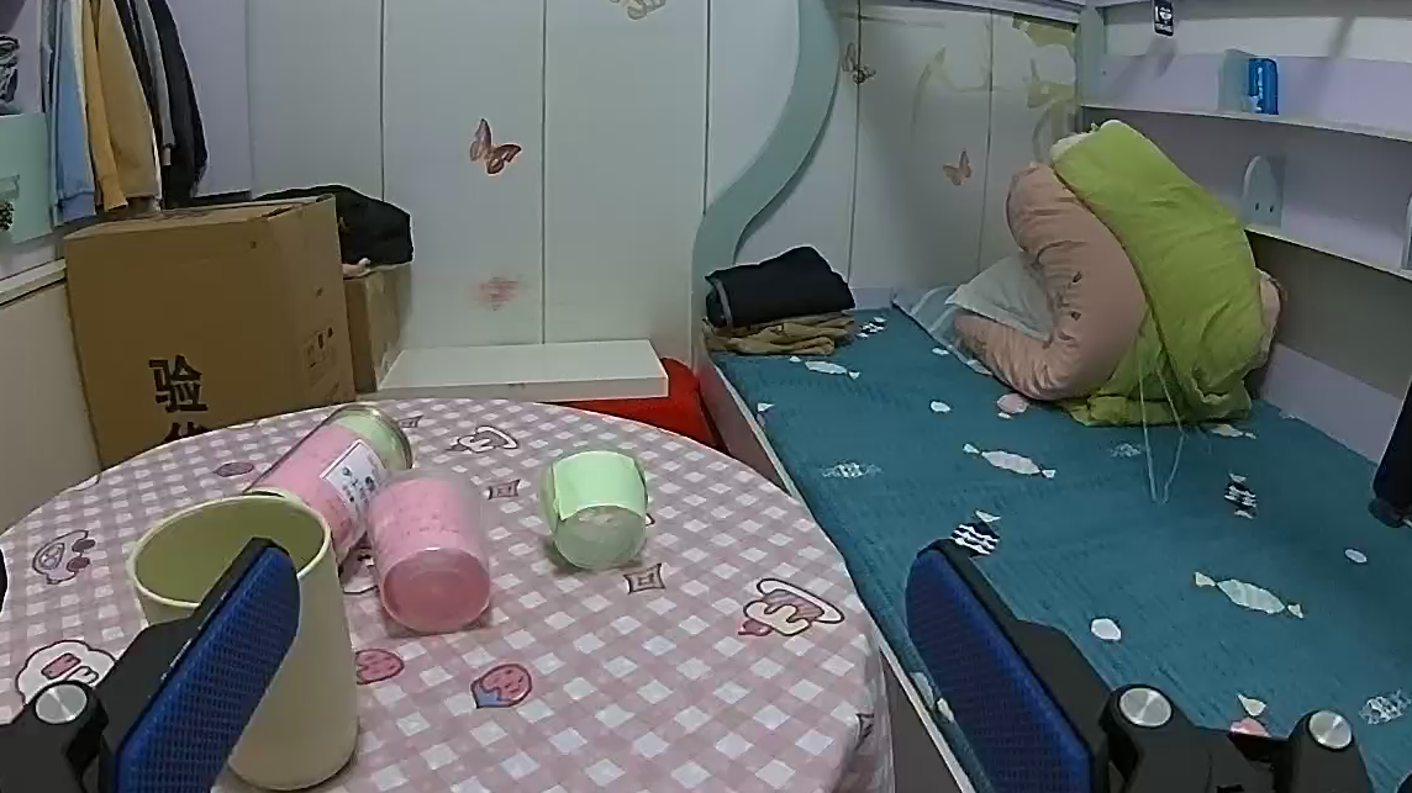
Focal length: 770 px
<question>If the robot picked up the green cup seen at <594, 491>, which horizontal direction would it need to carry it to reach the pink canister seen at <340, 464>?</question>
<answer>Left</answer>
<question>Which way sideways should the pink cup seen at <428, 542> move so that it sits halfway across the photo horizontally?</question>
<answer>Right</answer>
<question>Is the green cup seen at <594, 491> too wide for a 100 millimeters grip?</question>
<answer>No</answer>
